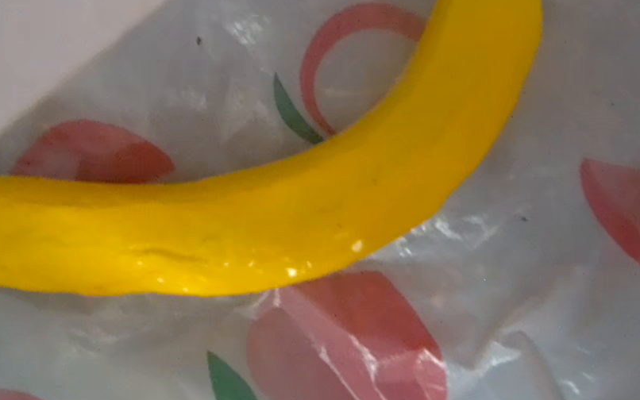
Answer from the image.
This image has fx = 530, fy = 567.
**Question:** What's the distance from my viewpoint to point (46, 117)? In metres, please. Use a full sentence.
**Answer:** From the lens, point (46, 117) is about 0.158m away.

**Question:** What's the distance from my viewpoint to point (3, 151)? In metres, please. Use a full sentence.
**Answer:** From the lens, point (3, 151) is about 0.161m away.

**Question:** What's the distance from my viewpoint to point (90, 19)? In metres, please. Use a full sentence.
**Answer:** From the lens, point (90, 19) is about 0.150m away.

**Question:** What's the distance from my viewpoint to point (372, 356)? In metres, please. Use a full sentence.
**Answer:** From the lens, point (372, 356) is about 0.170m away.

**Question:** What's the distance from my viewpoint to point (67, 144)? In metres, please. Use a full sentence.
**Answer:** From the lens, point (67, 144) is about 0.159m away.

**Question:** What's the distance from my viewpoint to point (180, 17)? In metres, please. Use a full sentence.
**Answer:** From the lens, point (180, 17) is about 0.148m away.

